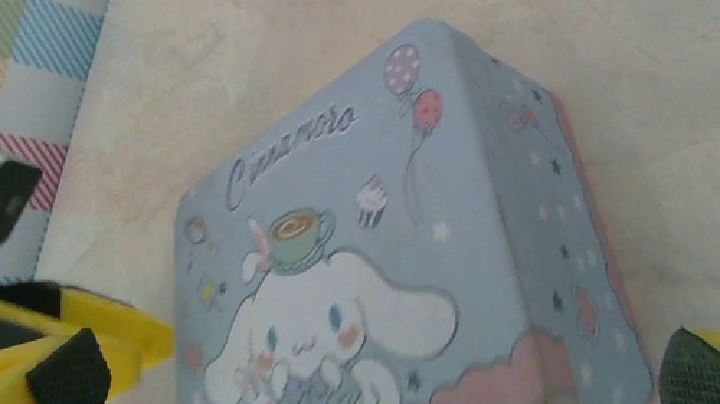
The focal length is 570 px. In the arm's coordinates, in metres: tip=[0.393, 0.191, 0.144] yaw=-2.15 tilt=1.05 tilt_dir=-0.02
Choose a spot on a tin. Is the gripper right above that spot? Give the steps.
Tin: at (392, 278)
Where the gripper would land: (555, 362)
Gap right in the image ≈ -0.046 m
Gap up in the image ≈ 0.025 m
Image right, in the arm's axes = (cos(yaw), sin(yaw)) = (cos(-2.15), sin(-2.15)) = (-0.547, -0.837)
Image up, in the arm's axes = (-sin(yaw), cos(yaw)) = (0.837, -0.547)
Move = gap right × image right + gap up × image up = -0.046 × (-0.547, -0.837) + 0.025 × (0.837, -0.547) = (0.046, 0.025) m
Target = tip + move = (0.393, 0.191) + (0.046, 0.025) = (0.439, 0.216) m
Length of the move = √(0.046² + 0.025²) = 0.052 m
Lined up (within 0.02 m)? 0.052 ≥ 0.02, so no
